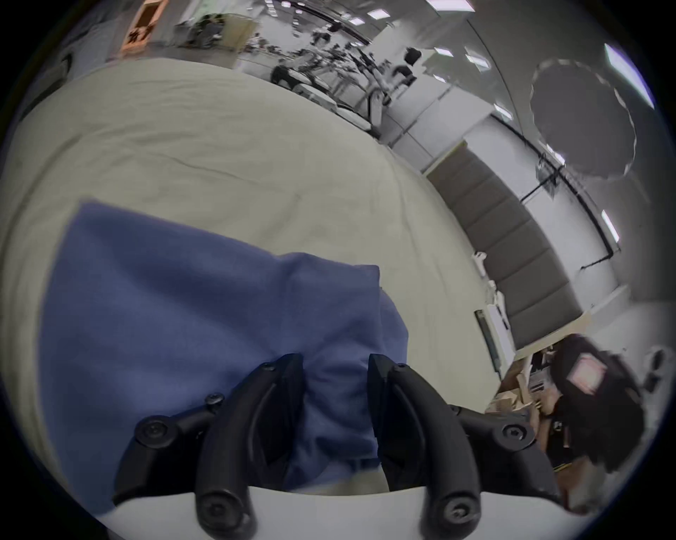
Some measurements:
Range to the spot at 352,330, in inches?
Somewhere near 5.0in.

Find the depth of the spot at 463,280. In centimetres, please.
That's 46.7cm.

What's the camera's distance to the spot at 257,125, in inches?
10.8in, roughly.

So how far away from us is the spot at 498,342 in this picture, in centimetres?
43.2cm or so.

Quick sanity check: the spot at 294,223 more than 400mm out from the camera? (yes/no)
No

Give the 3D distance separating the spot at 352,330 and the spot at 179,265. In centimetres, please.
It comes to 11.4cm.

